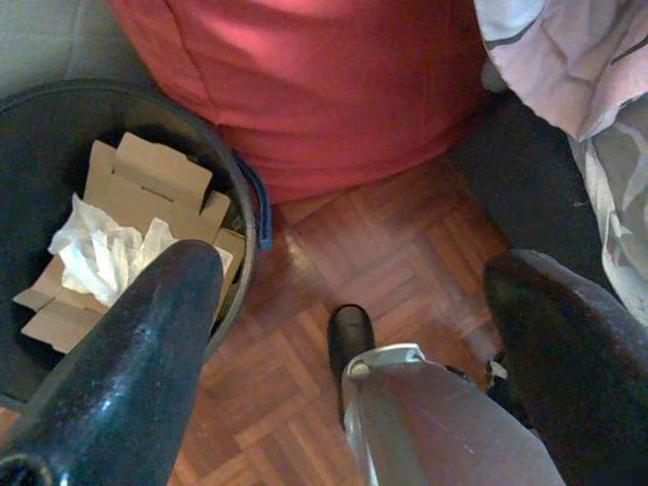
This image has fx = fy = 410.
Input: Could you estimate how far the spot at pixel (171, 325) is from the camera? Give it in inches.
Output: Roughly 2.7 in
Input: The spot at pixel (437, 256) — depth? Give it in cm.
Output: Roughly 64.4 cm
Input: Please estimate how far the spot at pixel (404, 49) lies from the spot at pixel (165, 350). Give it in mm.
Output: Roughly 345 mm
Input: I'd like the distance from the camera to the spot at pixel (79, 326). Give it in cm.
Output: Roughly 43.6 cm
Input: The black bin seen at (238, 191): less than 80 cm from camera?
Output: Yep
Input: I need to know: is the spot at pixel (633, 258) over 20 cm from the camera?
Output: Yep
